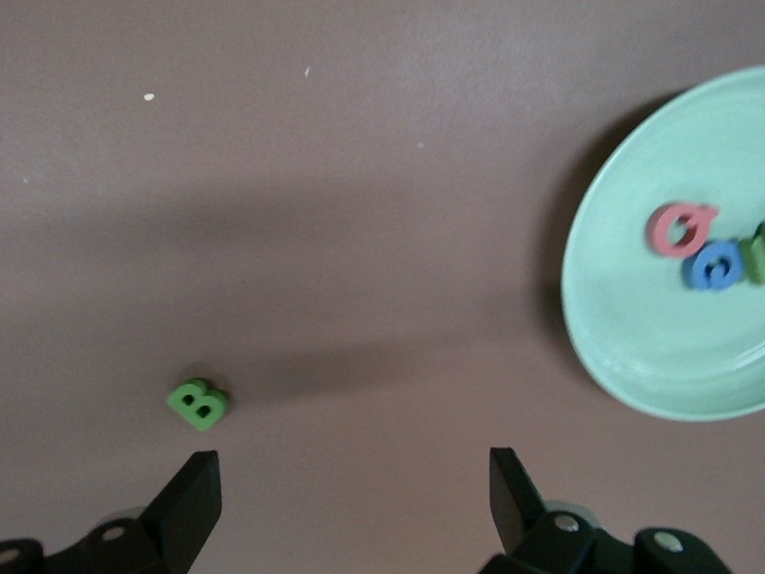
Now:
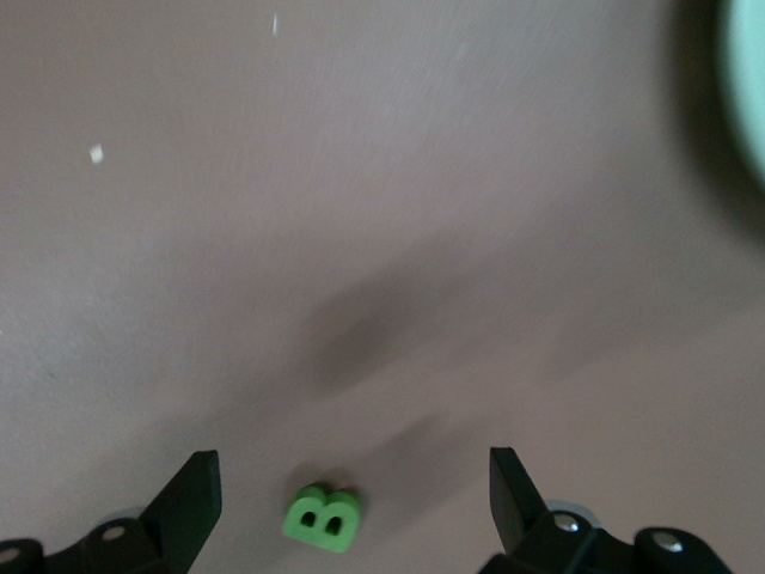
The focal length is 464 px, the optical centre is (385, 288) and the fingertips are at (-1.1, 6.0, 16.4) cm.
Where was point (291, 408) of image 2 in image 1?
[208, 321]
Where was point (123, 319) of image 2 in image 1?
[117, 213]
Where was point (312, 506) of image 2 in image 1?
[194, 392]
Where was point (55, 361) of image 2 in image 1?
[56, 218]
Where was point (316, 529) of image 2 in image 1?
[190, 408]
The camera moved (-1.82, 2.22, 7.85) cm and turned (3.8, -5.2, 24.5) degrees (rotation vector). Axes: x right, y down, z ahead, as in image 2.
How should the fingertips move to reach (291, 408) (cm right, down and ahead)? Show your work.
Same point in image 1: (208, 321)
Lens distortion: small
Corrected for the turn = (208, 321) rotated by (-3.8, 5.2, -24.5) degrees = (287, 411)
Disparity in x = 287 - 291 = -4 px, too small to triangulate
Estimated depth ≈ 19.8 cm
Right of the camera = (x - centre x) * depth / focal length = (291 - 385) * 19.8 / 464 = -4.0 cm
Down from the camera = (y - centre y) * depth / focal length = (408 - 288) * 19.8 / 464 = 5.1 cm
Offset = (right, down, depth) - fingertips = (-4.0, 5.1, 19.8) - (-1.1, 6.0, 16.4) = (-2.9, -0.9, 3.4) cm
Would the fingertips close on that exact spot? no
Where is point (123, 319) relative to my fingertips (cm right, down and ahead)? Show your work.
Same point in image 1: (117, 213)
Lens distortion: small
Corrected for the turn = (117, 213) rotated by (-3.8, 5.2, -24.5) degrees = (169, 349)
Disparity in x = 169 - 123 = 46 px
Pixels from centre = 169 - 385 = -216 px
Depth = (focal length * move right - pixels from centre * move ahead) / disparity = (464 * (-1.82) - (-216) * 7.85) / 46 = (-844.48 - (-1695.6)) / 46 = 851.12 / 46 = 18.5 cm
Right of the camera = (x - centre x) * depth / focal length = (123 - 385) * 18.5 / 464 = -10.4 cm
Down from the camera = (y - centre y) * depth / focal length = (319 - 288) * 18.5 / 464 = 1.2 cm
Offset = (right, down, depth) - fingertips = (-10.4, 1.2, 18.5) - (-1.1, 6.0, 16.4) = (-9.3, -4.8, 2.1) cm
Would the fingertips close on that exact spot? no
